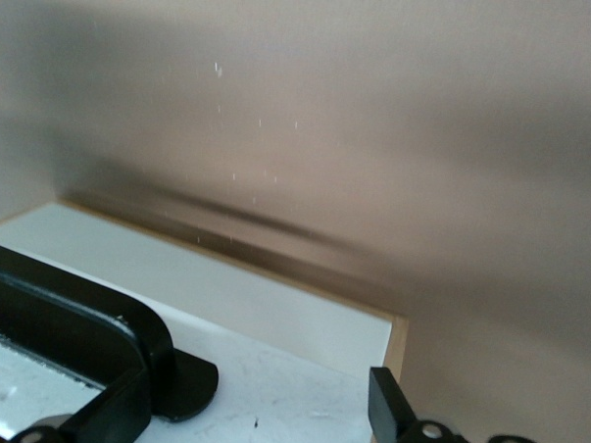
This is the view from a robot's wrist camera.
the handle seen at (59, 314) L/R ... left
